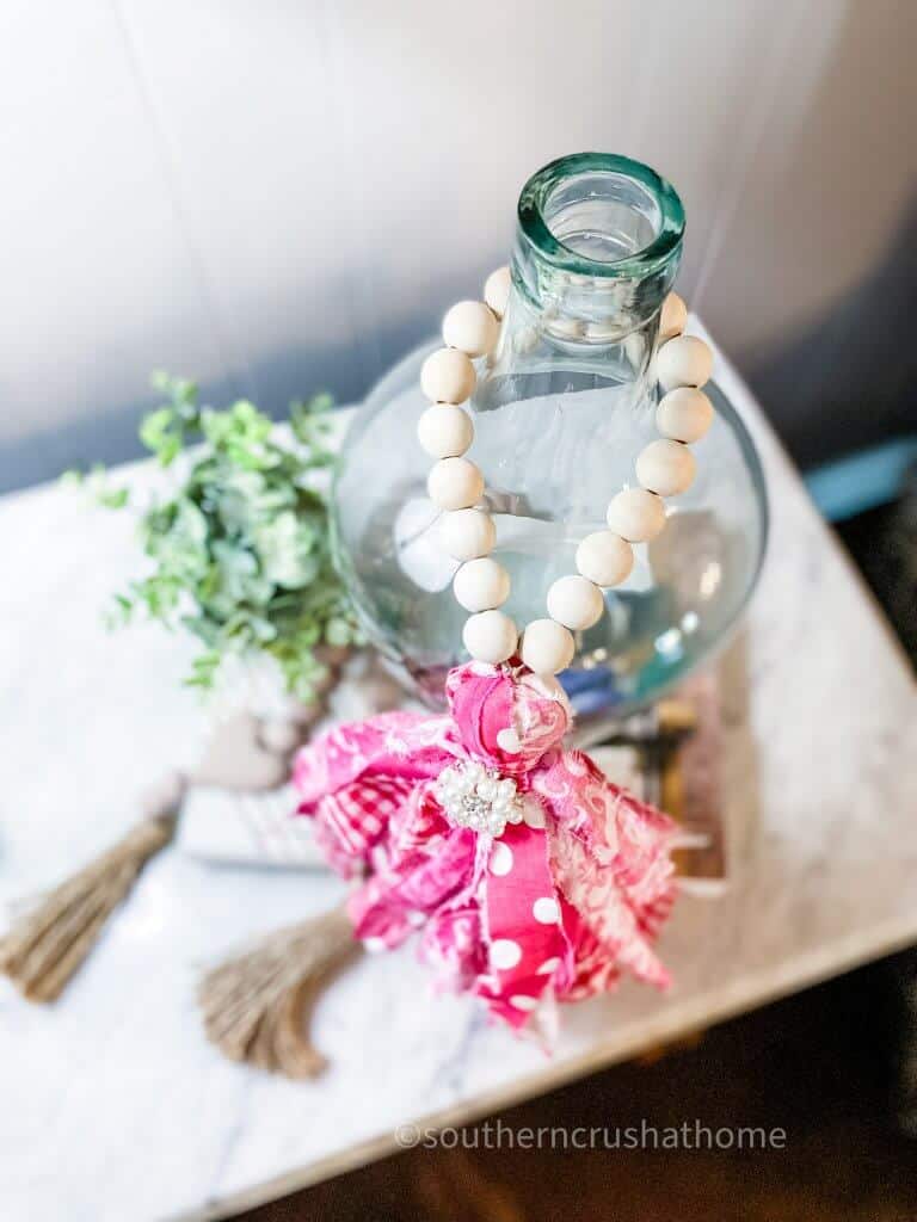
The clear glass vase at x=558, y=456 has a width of 24.8 centimeters.
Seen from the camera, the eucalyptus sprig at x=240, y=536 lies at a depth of 83.1 centimeters.
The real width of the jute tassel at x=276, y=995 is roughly 7.5 centimeters.
